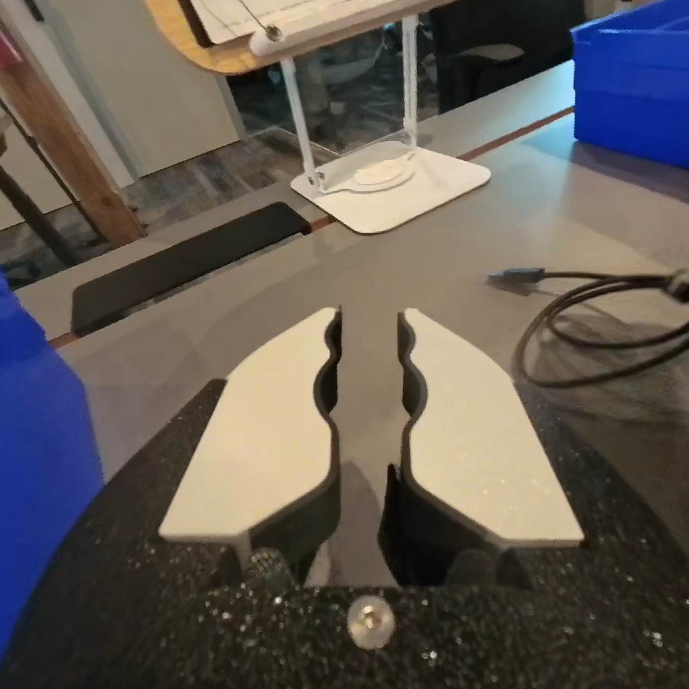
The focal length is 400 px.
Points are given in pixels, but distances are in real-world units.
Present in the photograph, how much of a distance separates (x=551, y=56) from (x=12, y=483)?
1481mm

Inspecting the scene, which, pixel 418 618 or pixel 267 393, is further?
pixel 267 393

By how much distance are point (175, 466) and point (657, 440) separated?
0.213 metres

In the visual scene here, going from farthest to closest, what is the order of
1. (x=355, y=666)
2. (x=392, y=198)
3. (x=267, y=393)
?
(x=392, y=198) > (x=267, y=393) > (x=355, y=666)

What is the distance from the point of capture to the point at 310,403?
89 mm

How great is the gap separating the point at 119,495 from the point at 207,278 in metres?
0.370

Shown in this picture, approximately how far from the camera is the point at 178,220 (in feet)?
8.228

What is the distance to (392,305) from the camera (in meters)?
0.308

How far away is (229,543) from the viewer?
64mm

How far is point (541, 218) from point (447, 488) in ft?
1.130

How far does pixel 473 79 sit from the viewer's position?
0.892 metres

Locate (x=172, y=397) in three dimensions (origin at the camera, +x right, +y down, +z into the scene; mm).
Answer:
(-121, 38, 293)

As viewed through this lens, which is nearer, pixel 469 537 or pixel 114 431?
pixel 469 537

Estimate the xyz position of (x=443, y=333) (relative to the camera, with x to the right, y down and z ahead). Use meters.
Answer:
(0.028, -0.003, 0.111)

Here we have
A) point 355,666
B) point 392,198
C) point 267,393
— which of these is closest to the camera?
point 355,666

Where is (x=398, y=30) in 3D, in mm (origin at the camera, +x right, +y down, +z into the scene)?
(418, -2375, 3008)

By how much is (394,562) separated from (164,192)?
332.2 centimetres

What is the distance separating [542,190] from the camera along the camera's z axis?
378mm

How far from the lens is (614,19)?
0.382 meters

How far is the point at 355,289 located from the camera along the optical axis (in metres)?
0.334

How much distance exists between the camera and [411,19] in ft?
1.331

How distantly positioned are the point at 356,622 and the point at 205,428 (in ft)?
0.157

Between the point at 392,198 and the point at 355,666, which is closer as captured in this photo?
the point at 355,666
